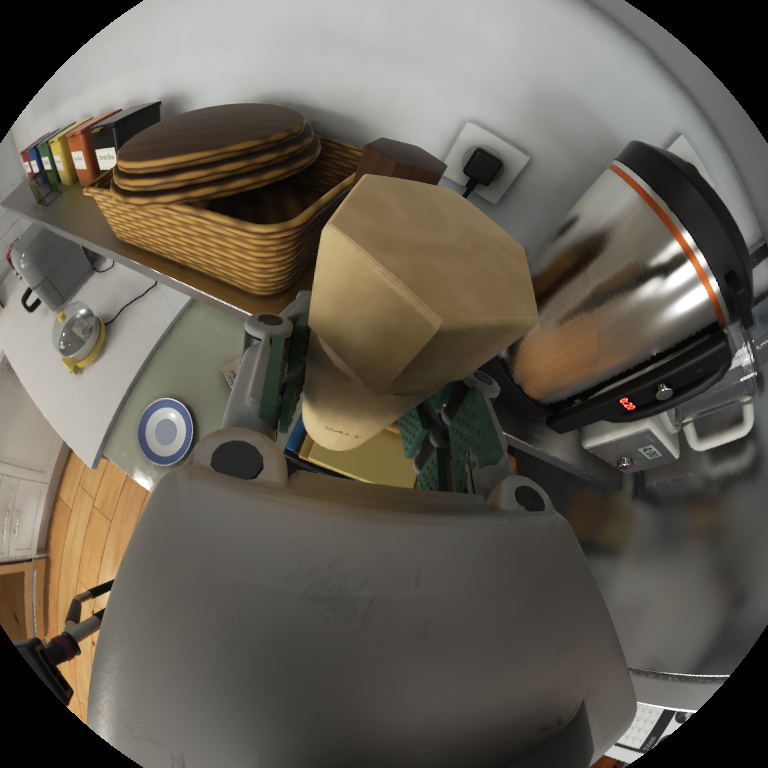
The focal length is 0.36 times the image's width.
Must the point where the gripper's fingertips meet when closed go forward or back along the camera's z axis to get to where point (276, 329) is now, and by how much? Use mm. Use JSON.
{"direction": "back", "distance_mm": 52}

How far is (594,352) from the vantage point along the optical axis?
16.8 centimetres

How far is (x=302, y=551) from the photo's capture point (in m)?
0.03

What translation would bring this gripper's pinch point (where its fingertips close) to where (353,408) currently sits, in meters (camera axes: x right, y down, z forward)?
(0.000, 0.016, -0.037)

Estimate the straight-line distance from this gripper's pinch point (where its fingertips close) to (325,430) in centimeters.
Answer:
3.7

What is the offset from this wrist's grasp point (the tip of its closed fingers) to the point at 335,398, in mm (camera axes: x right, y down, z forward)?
(-6, 12, -37)

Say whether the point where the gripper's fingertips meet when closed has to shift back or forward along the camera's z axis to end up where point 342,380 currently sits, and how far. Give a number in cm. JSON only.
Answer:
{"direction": "back", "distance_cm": 5.2}

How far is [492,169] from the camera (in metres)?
0.22

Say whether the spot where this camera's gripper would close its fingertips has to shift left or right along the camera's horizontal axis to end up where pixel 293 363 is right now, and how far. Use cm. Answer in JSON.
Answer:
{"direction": "left", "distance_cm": 2.2}

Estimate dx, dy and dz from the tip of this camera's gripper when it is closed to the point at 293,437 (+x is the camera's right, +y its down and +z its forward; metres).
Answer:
(-0.132, 0.091, 0.277)

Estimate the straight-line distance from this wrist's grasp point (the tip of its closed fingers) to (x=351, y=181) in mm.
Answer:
189

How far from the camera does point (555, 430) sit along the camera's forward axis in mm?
261

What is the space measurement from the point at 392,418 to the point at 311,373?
0.03 metres

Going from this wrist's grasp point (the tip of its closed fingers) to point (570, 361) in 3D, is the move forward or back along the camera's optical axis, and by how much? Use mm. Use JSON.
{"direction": "forward", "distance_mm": 60}

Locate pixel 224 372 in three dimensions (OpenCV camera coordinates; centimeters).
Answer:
(-41.3, -3.0, 62.5)

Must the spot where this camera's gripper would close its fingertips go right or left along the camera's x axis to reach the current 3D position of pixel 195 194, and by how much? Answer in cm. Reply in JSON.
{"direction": "left", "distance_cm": 13.1}

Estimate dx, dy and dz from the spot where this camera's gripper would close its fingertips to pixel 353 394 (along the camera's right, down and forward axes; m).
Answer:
(0.001, 0.010, -0.048)

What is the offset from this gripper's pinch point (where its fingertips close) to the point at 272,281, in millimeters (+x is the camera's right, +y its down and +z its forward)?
(-84, -79, 77)

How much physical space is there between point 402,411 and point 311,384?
3.8cm

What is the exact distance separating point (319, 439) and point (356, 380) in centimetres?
10.1
